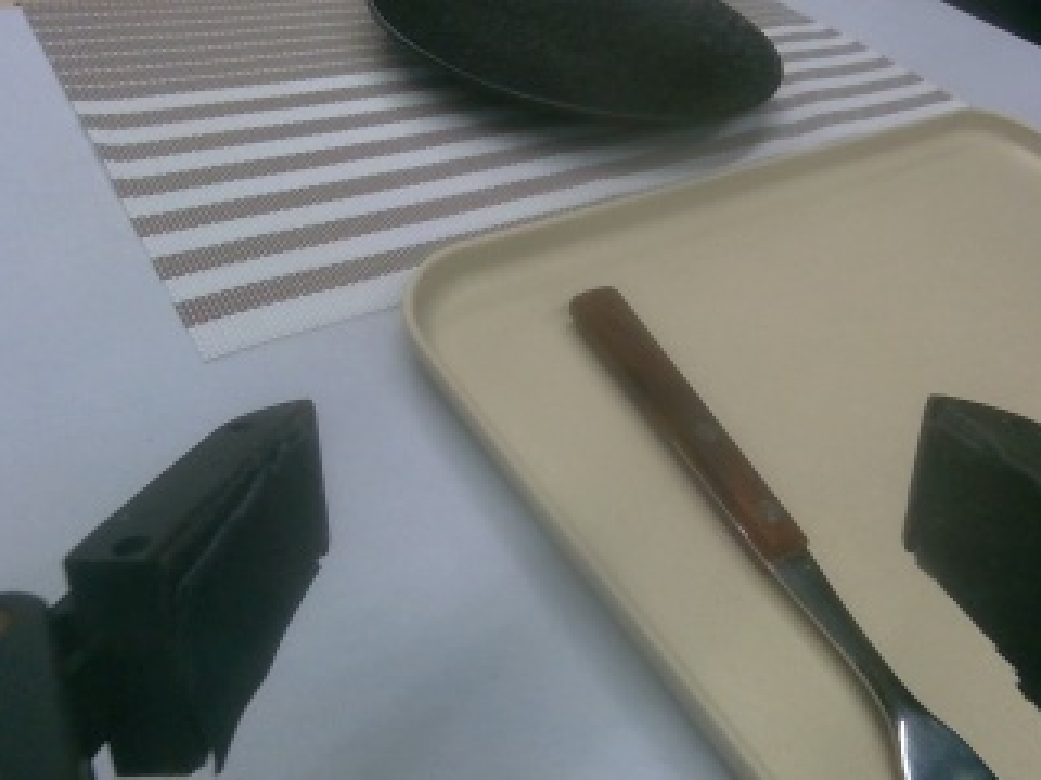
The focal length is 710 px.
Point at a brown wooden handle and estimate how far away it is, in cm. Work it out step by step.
Position in the image: (616, 333)
Edge pixels: (585, 294), (787, 553)
Span in pixels = sqrt((787 - 585)^2 + (553 - 294)^2) = 328 px
Real span: about 9.7 cm
Distance = focal length * real span / span in pixels = 710 * 9.7 / 328 = 21.0 cm
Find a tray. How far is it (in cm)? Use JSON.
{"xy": [879, 271], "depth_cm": 28.0}
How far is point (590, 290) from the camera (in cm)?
22.6
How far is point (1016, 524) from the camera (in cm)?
7.4
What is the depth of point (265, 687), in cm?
14.2
